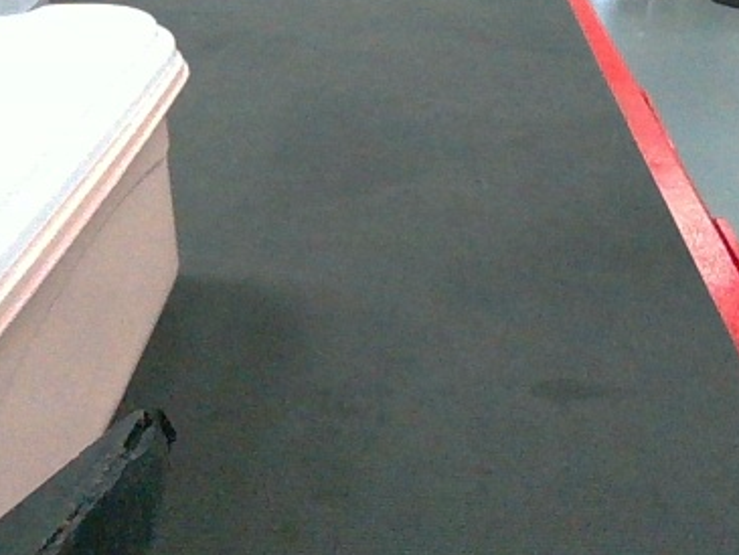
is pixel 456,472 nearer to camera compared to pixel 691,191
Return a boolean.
true
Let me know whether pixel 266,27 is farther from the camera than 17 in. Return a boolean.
true
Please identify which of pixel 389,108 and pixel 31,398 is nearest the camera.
pixel 31,398
